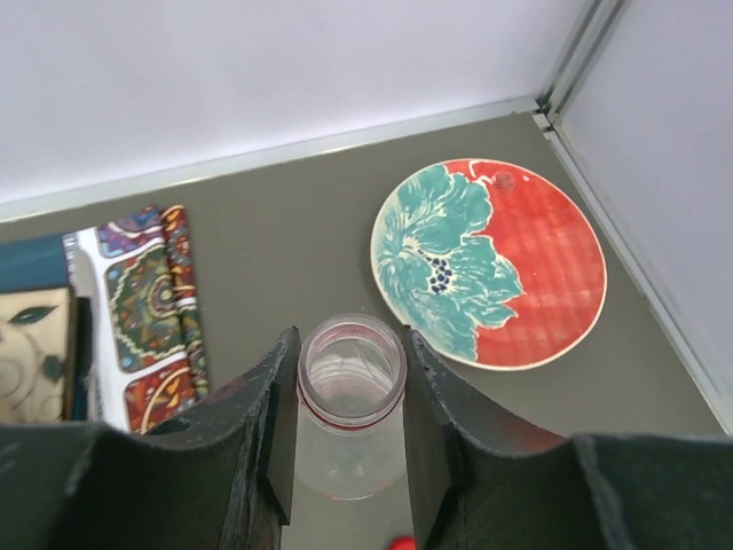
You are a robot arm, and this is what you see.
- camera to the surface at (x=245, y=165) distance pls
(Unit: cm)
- 48.3 centimetres
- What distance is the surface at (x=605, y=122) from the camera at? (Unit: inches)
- 20.0 inches
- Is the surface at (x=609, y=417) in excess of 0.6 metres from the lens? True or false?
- false
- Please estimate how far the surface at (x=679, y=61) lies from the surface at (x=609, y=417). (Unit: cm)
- 32.8 centimetres
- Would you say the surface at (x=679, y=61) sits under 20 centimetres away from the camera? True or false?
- false
